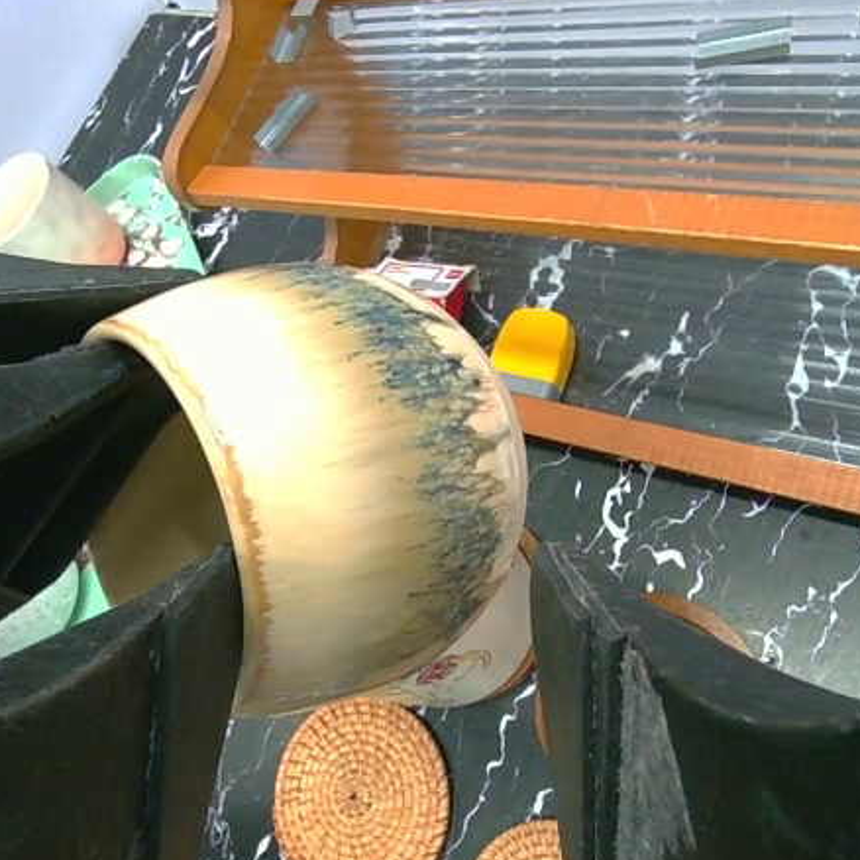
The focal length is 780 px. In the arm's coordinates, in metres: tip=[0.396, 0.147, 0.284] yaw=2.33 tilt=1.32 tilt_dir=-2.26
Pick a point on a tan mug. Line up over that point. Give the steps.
Tan mug: at (342, 442)
Spot straight below the gripper: (391, 555)
Gap right in the picture ~ 0.002 m
Gap up in the picture ~ 0.015 m
Picture right, in the arm's axes = (cos(yaw), sin(yaw)) = (cos(2.33), sin(2.33)) = (-0.688, 0.725)
Picture up, in the arm's axes = (-sin(yaw), cos(yaw)) = (-0.725, -0.688)
Move = gap right * picture right + gap up * picture up = 0.002 * (-0.688, 0.725) + 0.015 * (-0.725, -0.688) = (-0.012, -0.009) m
Target = tip + move = (0.396, 0.147) + (-0.012, -0.009) = (0.384, 0.138) m
Distance to move = sqrt((-0.012)**2 + (-0.009)**2) = 0.015 m
Lined up to begin with (within 0.02 m)? 0.015 < 0.02, so yes
